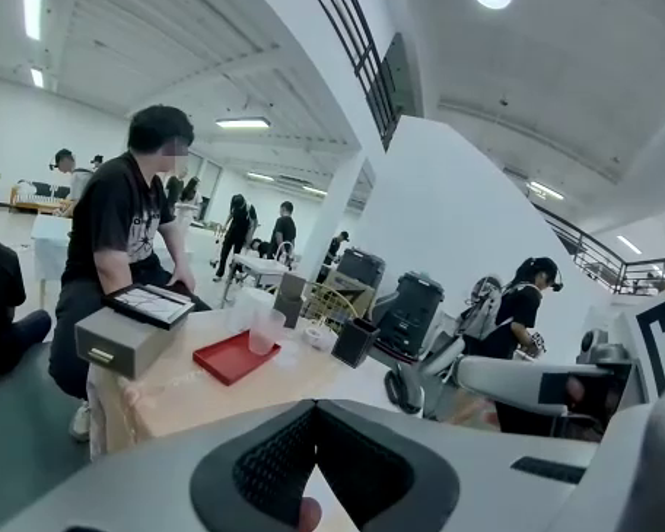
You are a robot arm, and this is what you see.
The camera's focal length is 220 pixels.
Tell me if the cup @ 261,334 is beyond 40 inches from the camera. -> No
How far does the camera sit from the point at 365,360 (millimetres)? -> Around 654 millimetres
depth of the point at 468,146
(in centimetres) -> Around 310.9 centimetres
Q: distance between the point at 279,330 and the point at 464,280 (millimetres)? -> Around 3226 millimetres
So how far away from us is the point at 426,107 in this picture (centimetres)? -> Around 424.0 centimetres
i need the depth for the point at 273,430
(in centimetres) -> Around 6.7 centimetres
